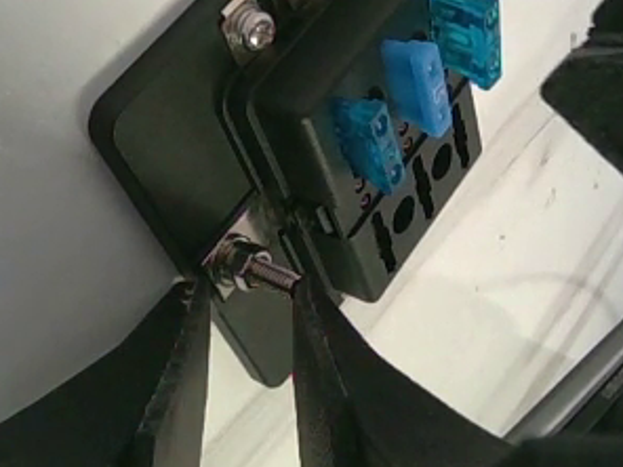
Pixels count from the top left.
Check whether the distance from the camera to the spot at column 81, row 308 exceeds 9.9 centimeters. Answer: yes
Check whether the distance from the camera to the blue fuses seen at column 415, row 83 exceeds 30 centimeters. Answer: no
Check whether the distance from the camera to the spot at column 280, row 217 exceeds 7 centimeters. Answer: yes
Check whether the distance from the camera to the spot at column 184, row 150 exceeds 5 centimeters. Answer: yes
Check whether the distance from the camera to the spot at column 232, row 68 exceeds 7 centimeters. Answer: yes
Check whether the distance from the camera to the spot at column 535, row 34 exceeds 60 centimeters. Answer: no
